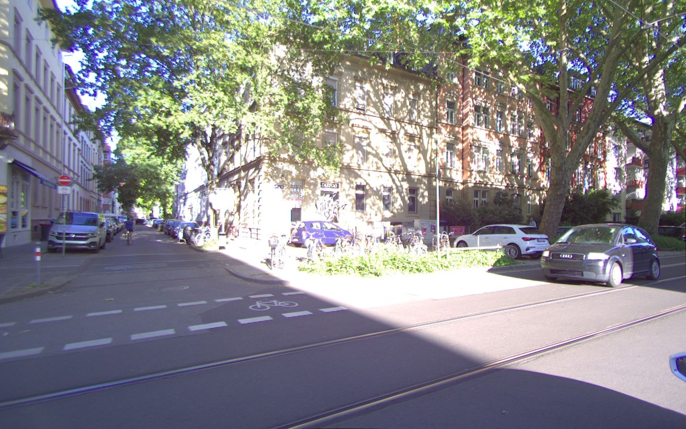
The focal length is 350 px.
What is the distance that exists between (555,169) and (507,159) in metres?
17.4

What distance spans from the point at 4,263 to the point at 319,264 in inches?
423

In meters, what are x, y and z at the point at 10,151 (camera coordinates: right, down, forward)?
(-16.75, -3.14, 17.59)

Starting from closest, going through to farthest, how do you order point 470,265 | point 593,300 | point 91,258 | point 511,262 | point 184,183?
point 593,300
point 470,265
point 511,262
point 91,258
point 184,183

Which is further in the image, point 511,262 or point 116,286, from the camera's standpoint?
point 511,262

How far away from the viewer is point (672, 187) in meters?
54.6

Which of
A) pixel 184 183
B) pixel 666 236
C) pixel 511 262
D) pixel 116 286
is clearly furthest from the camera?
pixel 184 183

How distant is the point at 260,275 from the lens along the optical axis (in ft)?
33.2

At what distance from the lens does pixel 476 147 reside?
3057 cm

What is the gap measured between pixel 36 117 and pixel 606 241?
30097mm

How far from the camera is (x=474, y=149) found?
34628 millimetres

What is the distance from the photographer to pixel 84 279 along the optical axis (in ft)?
31.4

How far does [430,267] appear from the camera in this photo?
10.5 meters

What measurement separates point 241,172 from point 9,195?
12.3m

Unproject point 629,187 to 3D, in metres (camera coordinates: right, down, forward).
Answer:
(38.47, -3.81, 47.63)

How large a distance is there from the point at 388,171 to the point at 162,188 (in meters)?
30.9

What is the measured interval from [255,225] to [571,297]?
17.9m

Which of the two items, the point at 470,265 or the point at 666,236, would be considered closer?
the point at 470,265

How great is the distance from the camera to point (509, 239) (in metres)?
14.7

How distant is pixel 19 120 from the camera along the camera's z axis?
19055mm

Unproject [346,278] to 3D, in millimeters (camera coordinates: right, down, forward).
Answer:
(11, 1638, 9782)

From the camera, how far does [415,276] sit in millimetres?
10161

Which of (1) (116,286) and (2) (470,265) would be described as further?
(2) (470,265)
